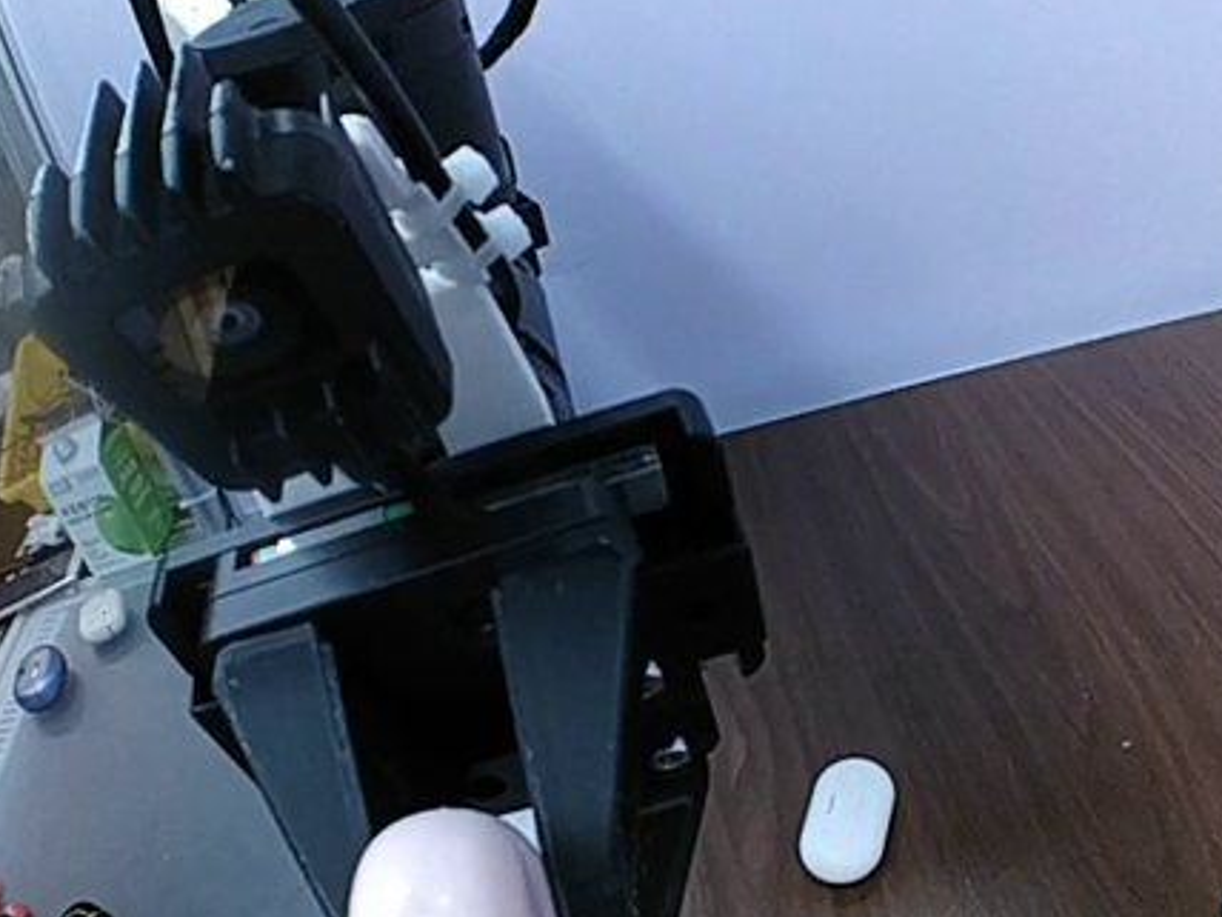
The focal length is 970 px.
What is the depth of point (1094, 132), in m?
0.693
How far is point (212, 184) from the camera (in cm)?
7.6
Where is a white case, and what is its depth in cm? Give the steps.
Location: (846, 821)
Edge pixels: (803, 811), (892, 833)
Size in the image = sqrt((892 - 803)**2 + (833 - 811)**2) = 92 px
True size ~ 4.4 cm
Distance from the camera = focal length * true size / size in the image = 970 * 4.4 / 92 = 46.4 cm
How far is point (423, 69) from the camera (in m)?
0.171
